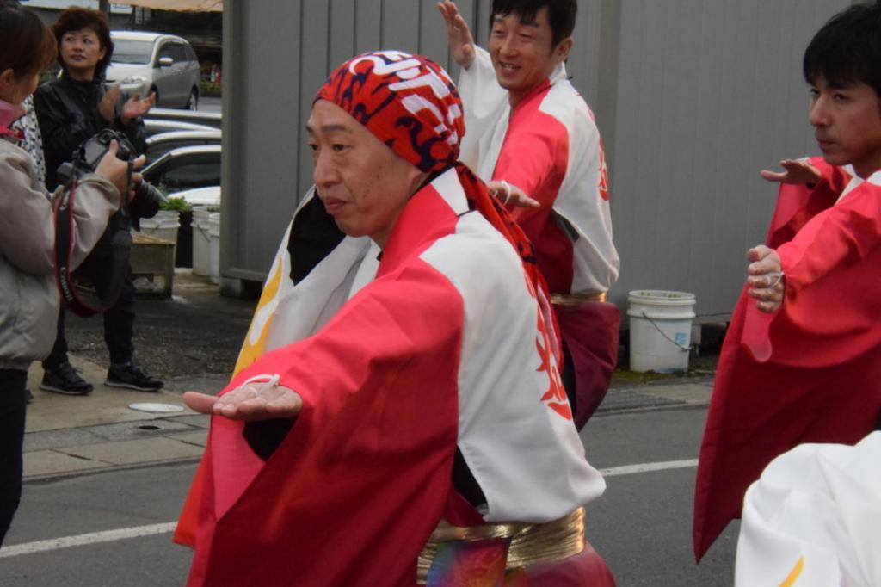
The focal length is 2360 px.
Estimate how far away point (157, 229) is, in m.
18.987
